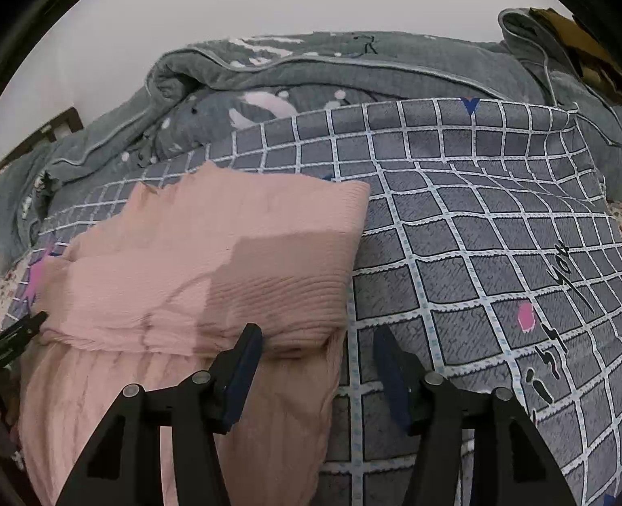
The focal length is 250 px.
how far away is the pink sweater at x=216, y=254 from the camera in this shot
Roughly 170 mm.
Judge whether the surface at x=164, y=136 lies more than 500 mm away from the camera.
No.
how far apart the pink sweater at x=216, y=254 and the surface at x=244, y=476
Roughly 141 mm.
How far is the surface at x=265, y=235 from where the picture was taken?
Roughly 176 mm.
